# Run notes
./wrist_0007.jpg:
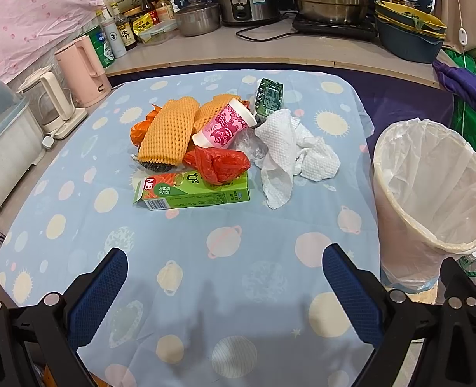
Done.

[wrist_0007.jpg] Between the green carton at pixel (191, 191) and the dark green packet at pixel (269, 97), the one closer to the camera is the green carton.
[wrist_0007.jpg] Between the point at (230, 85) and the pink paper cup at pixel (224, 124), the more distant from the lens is the point at (230, 85).
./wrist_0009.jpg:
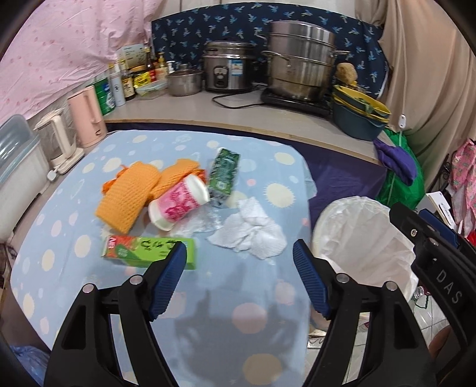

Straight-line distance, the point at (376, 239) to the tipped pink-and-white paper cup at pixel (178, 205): 43.3 cm.
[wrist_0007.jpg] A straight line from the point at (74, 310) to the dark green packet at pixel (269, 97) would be 39.2 cm long.
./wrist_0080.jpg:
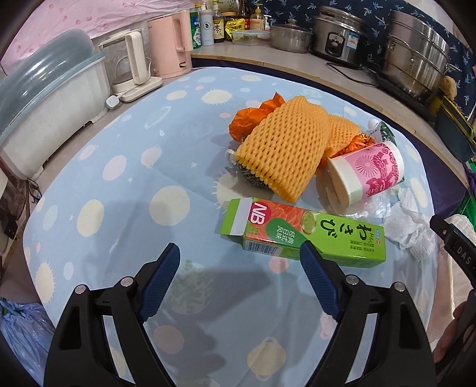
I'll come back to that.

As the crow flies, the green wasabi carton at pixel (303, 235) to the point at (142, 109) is 37.5 cm.
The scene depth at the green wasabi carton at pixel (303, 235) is 14.8 cm.
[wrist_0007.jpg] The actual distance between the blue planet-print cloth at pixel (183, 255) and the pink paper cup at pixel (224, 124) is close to 18.1 cm.
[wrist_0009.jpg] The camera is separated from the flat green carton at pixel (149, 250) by 23.5 cm.
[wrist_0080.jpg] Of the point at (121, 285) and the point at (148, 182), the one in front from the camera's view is the point at (121, 285).
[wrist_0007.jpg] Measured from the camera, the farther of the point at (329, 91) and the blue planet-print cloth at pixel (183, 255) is the point at (329, 91).
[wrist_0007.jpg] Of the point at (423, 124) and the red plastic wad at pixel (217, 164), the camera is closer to the red plastic wad at pixel (217, 164).
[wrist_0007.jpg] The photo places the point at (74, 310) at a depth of 6.0 cm.
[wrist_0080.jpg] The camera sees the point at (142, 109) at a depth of 31.9 cm.
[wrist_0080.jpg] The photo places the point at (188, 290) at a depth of 14.5 cm.
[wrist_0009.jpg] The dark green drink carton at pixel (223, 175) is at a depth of 32.4 cm.
